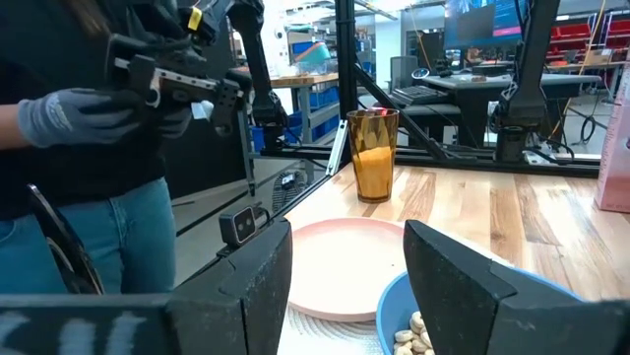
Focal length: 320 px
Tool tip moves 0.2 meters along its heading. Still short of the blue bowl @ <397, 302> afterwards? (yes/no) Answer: No.
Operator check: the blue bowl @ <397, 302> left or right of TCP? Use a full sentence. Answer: The lateral correction needed for the blue bowl @ <397, 302> is to the right.
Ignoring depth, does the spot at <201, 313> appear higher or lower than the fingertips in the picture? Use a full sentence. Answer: The spot at <201, 313> is lower in the picture.
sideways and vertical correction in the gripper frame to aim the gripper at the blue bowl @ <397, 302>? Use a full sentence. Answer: It's 0.060 meters right and 0.142 meters down in the gripper's frame.
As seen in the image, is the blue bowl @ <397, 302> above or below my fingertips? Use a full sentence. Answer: The blue bowl @ <397, 302> appears below the fingertips in the image.
